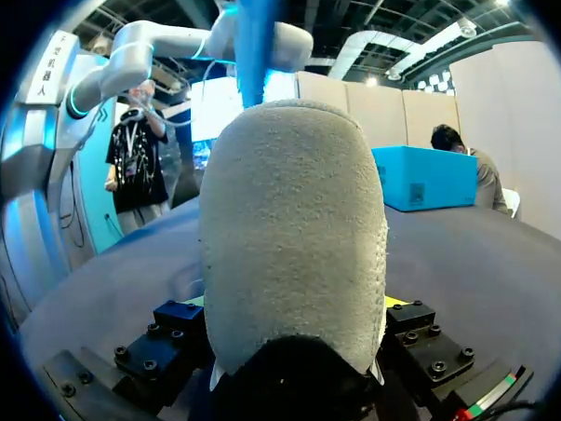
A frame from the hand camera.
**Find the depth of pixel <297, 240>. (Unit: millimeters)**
~62 millimeters

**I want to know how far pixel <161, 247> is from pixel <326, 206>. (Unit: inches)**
~12.8 inches

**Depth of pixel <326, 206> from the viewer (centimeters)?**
~6.4 centimeters

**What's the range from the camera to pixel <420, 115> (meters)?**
~1.833 meters

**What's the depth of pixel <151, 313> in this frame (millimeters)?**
~134 millimeters

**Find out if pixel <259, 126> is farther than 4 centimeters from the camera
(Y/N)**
Y

